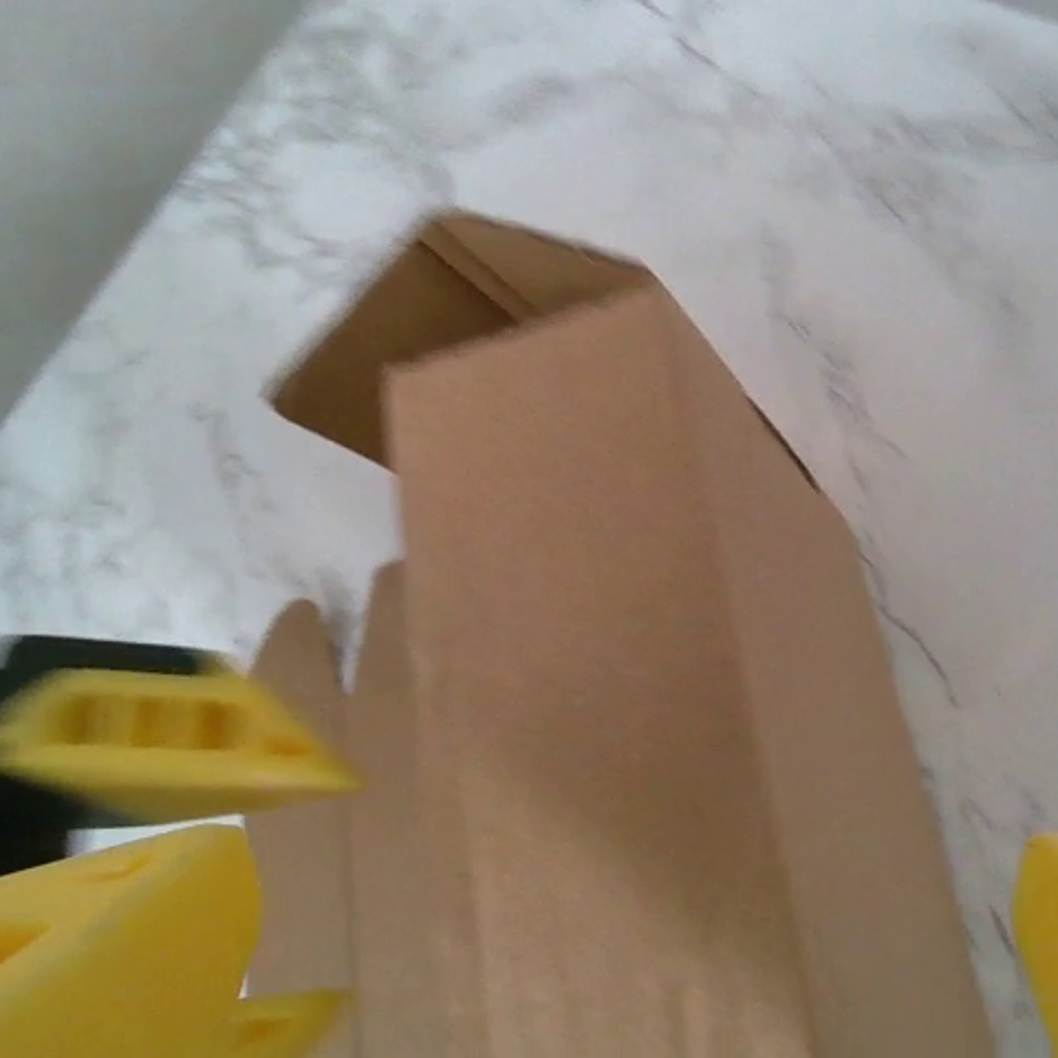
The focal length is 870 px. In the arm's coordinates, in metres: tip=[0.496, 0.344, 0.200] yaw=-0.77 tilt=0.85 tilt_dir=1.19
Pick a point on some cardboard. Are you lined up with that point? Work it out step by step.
Cardboard: pixel (642, 832)
Spot straight below the gripper: (700, 866)
Offset right in the image ≈ -0.008 m
Offset up in the image ≈ 0.004 m
Image right, in the arm's axes = (cos(yaw), sin(yaw)) = (cos(-0.77), sin(-0.77)) = (0.718, -0.696)
Image up, in the arm's axes = (-sin(yaw), cos(yaw)) = (0.696, 0.718)
Move = offset right * image right + offset up * image up = -0.008 * (0.718, -0.696) + 0.004 * (0.696, 0.718) = (-0.003, 0.008) m
New position = tip + move = (0.496, 0.344) + (-0.003, 0.008) = (0.493, 0.352) m
Length of the move = sqrt((-0.003)^2 + 0.008^2) = 0.009 m
Lined up (within 0.02 m)? 0.009 < 0.02, so yes
